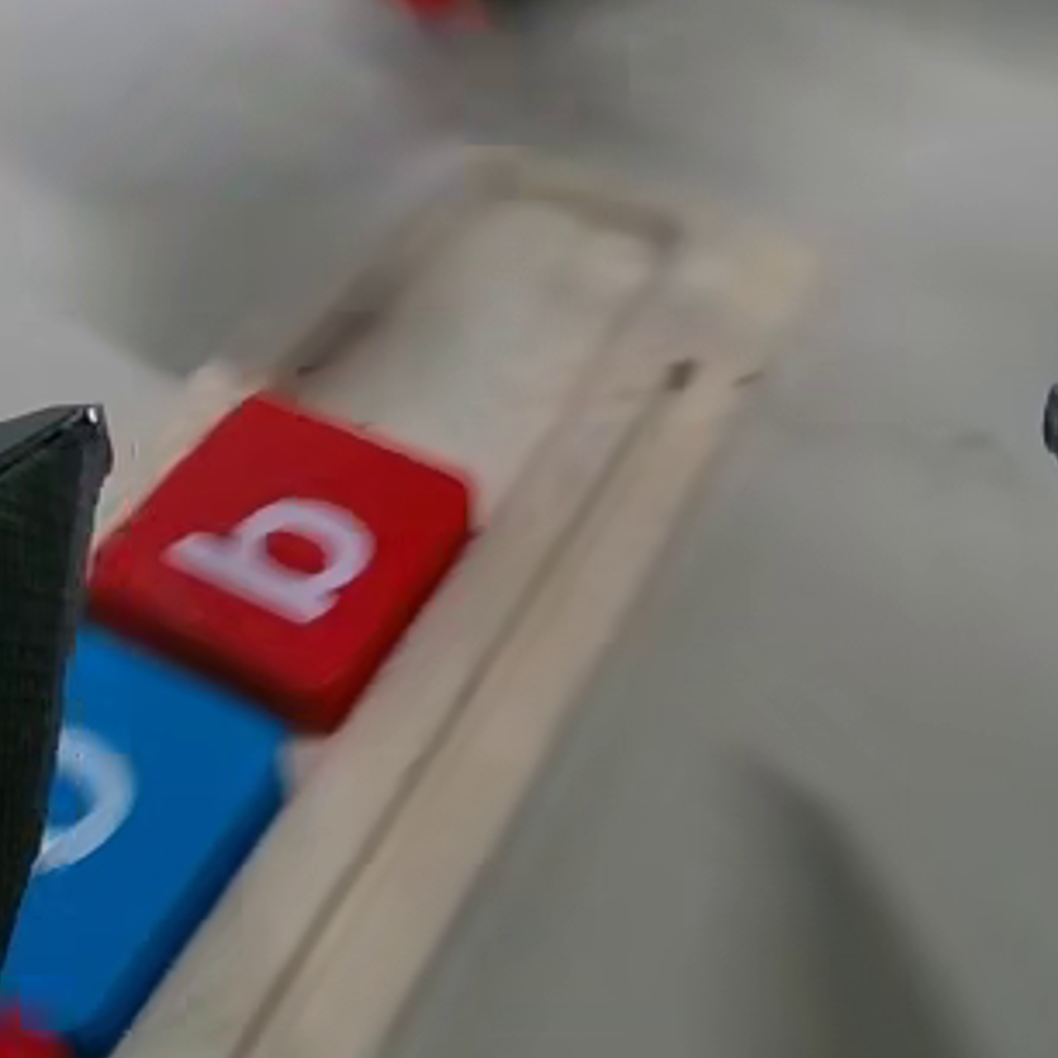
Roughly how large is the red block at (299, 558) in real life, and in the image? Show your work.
Physical size ≈ 3.2 cm
Endpoints: (156, 484), (414, 618)
Size in the image = √((414 − 156)² + (618 − 484)²) = 291 px
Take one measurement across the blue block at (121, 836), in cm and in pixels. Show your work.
Physical size ≈ 3.2 cm
Endpoints: (29, 1021), (199, 681)
Size in the image = √((199 − 29)² + (1021 − 681)²) = 380 px
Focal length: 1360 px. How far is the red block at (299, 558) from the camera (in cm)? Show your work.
Depth = focal length × physical size / size in the image = 1360 × 3.2 / 291 = 15.0 cm
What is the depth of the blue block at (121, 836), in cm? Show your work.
Depth = focal length × physical size / size in the image = 1360 × 3.2 / 380 = 11.5 cm
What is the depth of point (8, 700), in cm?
8.5
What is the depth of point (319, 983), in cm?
11.3
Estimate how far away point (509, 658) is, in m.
0.136
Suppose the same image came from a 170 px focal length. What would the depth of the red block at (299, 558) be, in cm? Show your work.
Depth = focal length × physical size / size in the image = 170 × 3.2 / 291 = 1.9 cm
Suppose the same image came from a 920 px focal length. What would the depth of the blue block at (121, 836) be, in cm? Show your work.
Depth = focal length × physical size / size in the image = 920 × 3.2 / 380 = 7.7 cm
